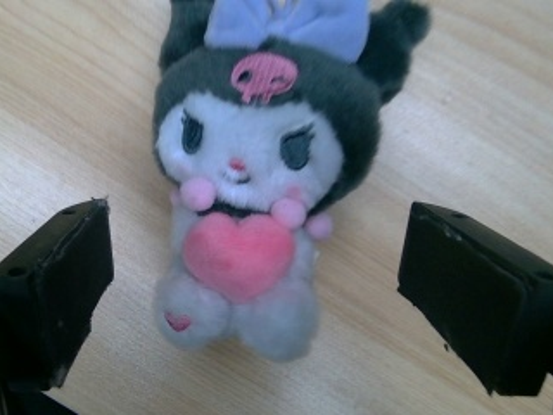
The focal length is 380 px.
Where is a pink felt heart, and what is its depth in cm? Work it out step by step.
Position in the image: (239, 253)
Opposite edges: (195, 225), (281, 277)
Span in pixels = √((281 - 195)² + (277 - 225)²) = 100 px
Real span ≈ 2.8 cm
Distance from the camera = focal length · real span / span in pixels = 380 · 2.8 / 100 = 10.6 cm
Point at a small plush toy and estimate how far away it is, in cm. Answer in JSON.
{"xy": [284, 70], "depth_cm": 10.7}
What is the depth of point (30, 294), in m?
0.065
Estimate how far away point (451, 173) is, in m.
0.153
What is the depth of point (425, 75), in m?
0.152
